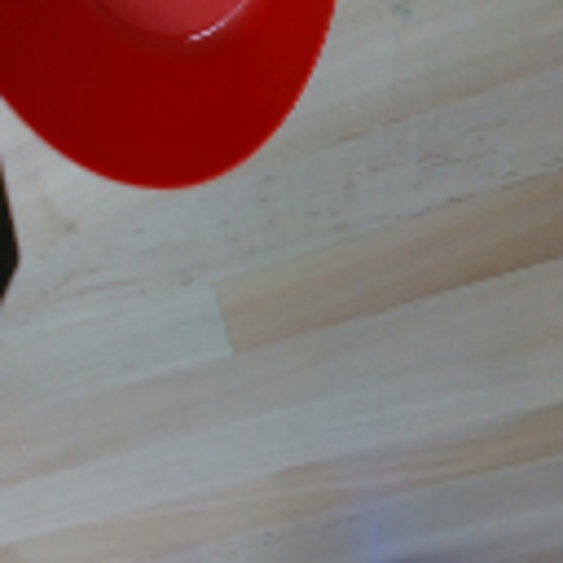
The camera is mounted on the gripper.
What distance is the surface at (340, 327) from the camera at? Measure in cm. Answer in JSON.
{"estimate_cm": 26.7}
Locate the red bowl and estimate the distance from the camera (cm). Answer in JSON.
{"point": [173, 85], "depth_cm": 19.2}
